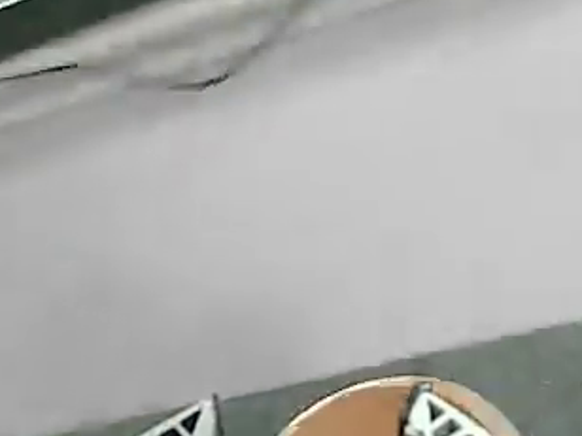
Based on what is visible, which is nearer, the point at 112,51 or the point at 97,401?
the point at 112,51

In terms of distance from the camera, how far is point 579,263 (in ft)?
1.654

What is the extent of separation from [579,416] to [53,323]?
31.2cm

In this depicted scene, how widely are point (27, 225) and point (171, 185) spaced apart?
8.7 centimetres

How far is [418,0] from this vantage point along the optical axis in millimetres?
408

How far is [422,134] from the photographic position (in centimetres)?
45.1

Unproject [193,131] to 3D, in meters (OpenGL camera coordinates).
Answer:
(-0.050, 0.045, -0.443)

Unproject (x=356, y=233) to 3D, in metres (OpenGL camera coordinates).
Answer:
(0.037, -0.009, -0.487)

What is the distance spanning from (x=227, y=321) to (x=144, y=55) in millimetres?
188

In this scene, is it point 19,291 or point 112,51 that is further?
point 19,291

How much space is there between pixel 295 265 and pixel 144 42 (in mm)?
165

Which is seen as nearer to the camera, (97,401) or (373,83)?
(373,83)

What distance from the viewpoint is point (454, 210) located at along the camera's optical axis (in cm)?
48.0

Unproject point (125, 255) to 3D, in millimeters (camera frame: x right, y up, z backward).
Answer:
(-96, -22, -492)

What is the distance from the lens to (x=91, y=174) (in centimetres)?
45.7

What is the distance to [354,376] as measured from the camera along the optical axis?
53.9cm

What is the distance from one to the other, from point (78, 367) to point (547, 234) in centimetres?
30.2

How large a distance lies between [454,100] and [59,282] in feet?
0.815

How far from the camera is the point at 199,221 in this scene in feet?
1.571

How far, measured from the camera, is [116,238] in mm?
485

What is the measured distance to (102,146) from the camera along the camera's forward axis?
1.465ft
